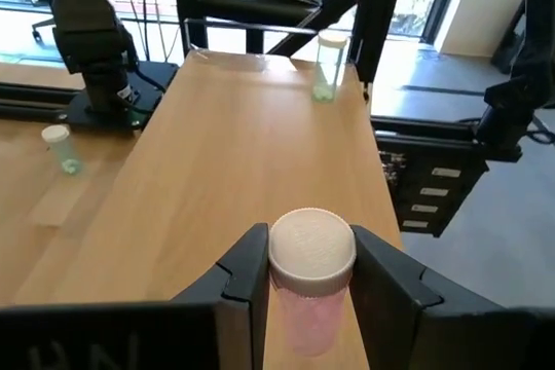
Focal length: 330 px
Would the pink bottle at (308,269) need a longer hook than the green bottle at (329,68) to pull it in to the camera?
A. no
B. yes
A. no

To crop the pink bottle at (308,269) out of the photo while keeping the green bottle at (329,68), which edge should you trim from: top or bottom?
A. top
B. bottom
B. bottom

